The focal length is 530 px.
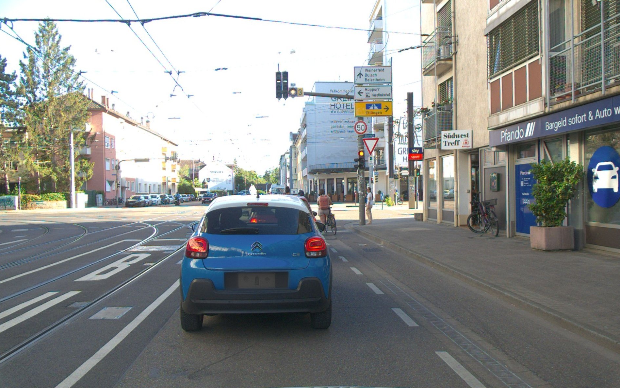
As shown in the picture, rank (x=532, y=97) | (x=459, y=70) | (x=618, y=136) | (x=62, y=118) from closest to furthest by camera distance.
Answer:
(x=532, y=97), (x=618, y=136), (x=459, y=70), (x=62, y=118)

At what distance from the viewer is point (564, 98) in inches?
439

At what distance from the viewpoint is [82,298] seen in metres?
7.86

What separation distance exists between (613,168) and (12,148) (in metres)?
58.5

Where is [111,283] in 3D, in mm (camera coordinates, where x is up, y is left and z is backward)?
(-1466, 3429, -9133)

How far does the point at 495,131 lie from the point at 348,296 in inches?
342

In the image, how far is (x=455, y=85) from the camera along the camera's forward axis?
1897cm

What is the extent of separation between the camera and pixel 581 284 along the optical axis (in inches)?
303

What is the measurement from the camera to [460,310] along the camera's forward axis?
273 inches

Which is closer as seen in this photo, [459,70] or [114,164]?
[459,70]

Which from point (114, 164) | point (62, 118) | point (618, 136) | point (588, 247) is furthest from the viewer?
point (114, 164)

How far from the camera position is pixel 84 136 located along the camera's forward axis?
62638mm

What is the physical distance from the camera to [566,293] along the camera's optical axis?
719 centimetres

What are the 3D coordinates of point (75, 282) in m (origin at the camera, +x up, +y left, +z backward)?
(-1.46, 4.04, -9.13)

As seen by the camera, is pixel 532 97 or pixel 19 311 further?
pixel 532 97

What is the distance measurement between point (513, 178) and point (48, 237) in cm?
1579

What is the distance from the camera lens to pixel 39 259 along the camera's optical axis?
1278 cm

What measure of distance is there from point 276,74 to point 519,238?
12.7 metres

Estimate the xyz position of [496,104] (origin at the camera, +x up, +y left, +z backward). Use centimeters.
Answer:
(233, -510, -1440)

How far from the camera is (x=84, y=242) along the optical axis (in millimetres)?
16547

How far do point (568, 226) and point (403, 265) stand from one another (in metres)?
3.71

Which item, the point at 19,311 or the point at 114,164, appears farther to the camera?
the point at 114,164

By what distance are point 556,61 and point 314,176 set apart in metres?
63.1
